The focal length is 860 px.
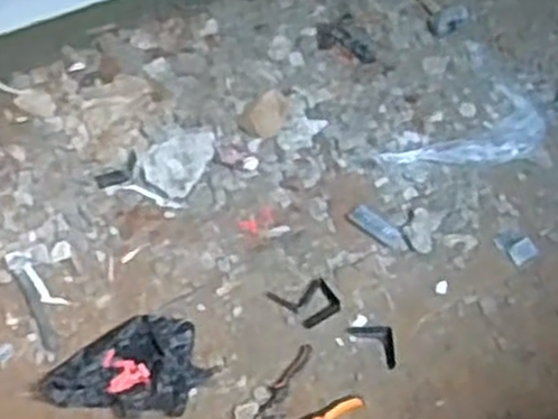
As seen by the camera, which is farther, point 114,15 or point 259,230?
point 114,15

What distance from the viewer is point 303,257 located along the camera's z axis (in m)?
1.629

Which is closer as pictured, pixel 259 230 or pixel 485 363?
pixel 485 363

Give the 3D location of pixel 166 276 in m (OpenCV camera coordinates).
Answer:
(-0.209, 0.124, 1.609)

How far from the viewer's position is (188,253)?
1.634 m

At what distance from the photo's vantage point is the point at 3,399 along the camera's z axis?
1.472 m

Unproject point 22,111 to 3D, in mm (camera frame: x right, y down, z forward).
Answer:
(-539, -207, 1812)

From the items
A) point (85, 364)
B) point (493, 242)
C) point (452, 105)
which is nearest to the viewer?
point (85, 364)

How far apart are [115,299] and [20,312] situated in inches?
6.70

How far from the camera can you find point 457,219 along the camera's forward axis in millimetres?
1656

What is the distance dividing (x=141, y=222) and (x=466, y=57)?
79.5 cm

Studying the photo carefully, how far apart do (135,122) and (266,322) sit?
522mm

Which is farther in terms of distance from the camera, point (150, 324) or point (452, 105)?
point (452, 105)

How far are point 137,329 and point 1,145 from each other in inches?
20.88

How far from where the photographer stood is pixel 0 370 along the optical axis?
149.7 centimetres

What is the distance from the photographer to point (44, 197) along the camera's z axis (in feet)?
5.580

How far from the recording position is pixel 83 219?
168.3cm

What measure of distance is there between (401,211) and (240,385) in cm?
46.7

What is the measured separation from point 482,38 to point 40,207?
1022 mm

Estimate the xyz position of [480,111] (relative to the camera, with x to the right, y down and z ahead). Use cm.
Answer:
(42.2, -20.6, 180.6)

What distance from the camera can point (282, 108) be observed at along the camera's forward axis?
181.1cm

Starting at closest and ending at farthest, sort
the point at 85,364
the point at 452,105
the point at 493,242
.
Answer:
the point at 85,364, the point at 493,242, the point at 452,105

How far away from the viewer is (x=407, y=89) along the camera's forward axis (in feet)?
6.019
